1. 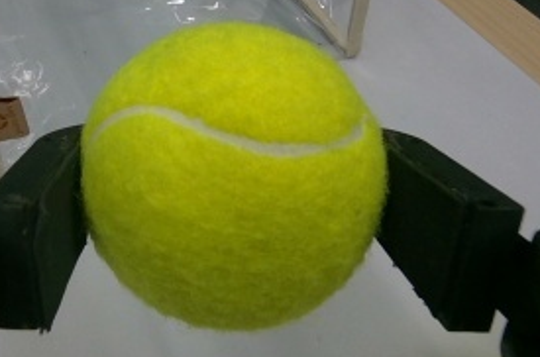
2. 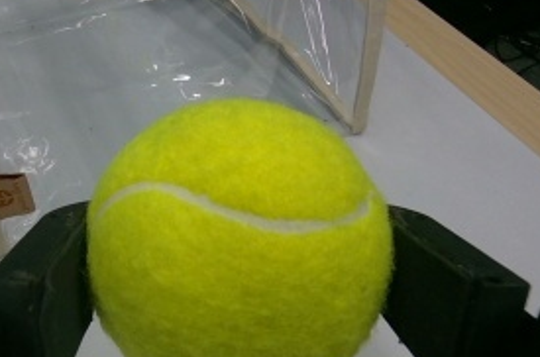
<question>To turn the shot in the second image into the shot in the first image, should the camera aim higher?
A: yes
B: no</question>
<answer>B: no</answer>
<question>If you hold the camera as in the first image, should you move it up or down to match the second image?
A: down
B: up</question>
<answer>B: up</answer>
